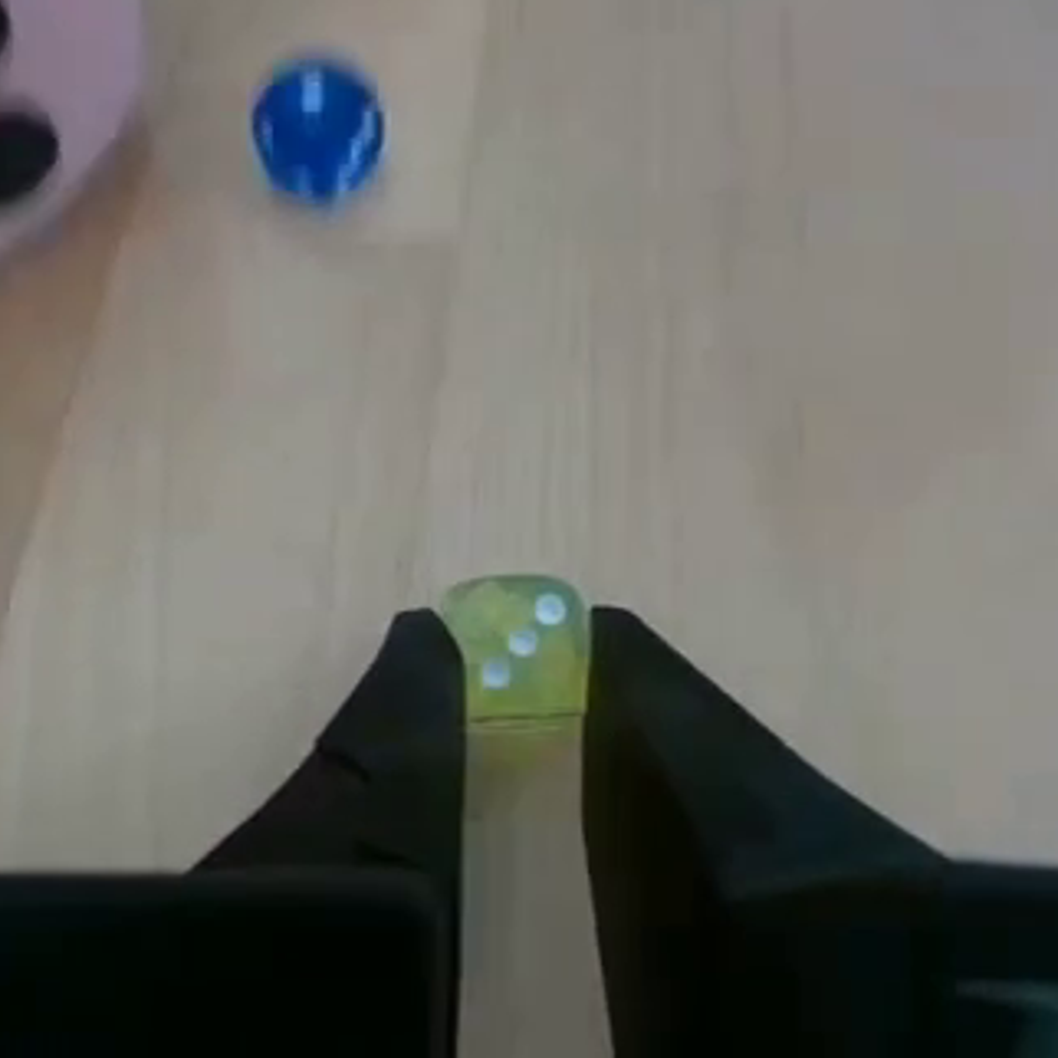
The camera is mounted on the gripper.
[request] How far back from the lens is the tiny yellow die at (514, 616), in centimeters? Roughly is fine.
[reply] 11 centimeters from the camera.
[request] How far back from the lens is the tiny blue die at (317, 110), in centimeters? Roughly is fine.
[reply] 15 centimeters from the camera.
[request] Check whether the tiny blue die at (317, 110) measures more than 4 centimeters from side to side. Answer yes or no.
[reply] no
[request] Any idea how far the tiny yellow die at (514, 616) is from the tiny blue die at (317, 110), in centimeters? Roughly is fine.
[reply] They're about 8 centimeters apart.
